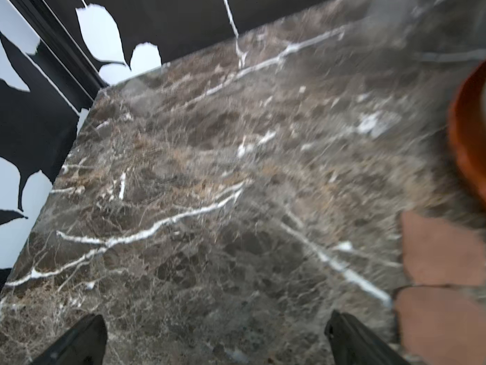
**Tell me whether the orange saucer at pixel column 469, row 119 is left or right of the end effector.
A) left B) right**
B

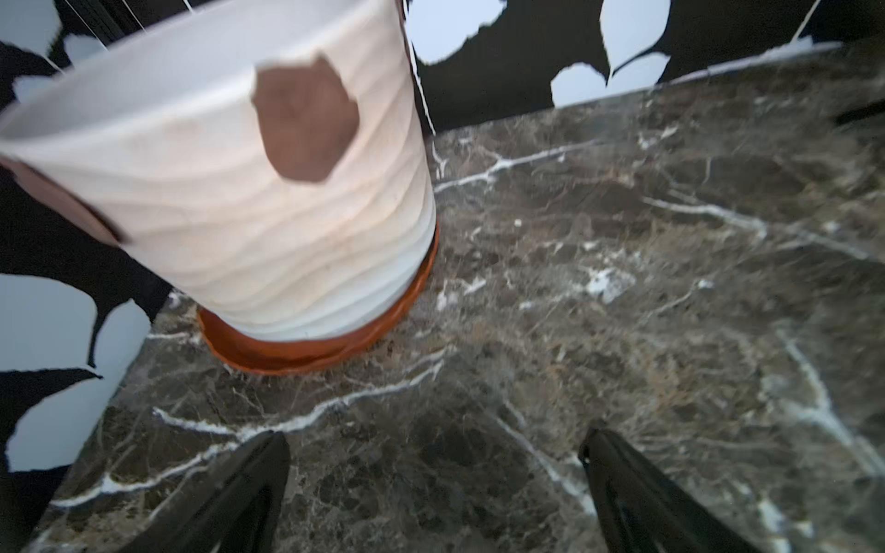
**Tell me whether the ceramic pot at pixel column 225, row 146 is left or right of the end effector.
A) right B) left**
B

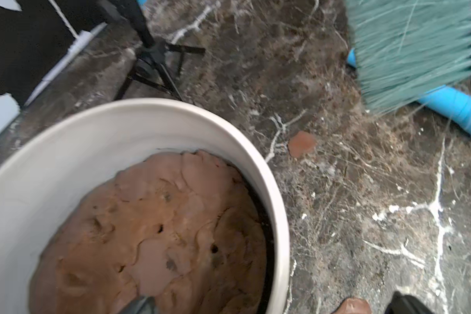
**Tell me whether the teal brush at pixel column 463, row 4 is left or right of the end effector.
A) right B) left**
A

